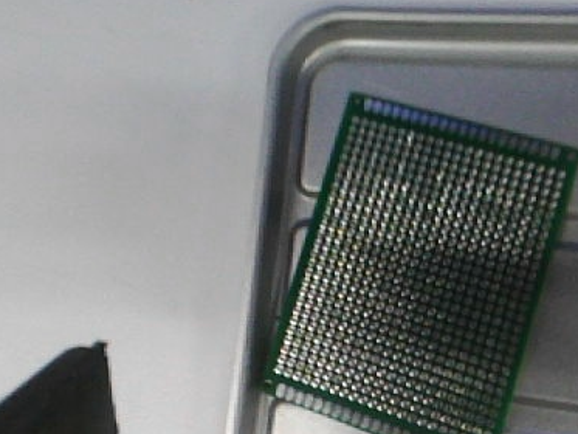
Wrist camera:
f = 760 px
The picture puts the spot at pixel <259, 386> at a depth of twenty centimetres.
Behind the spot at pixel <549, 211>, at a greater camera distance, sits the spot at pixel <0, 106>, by five centimetres.
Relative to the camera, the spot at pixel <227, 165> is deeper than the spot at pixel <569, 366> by three centimetres.
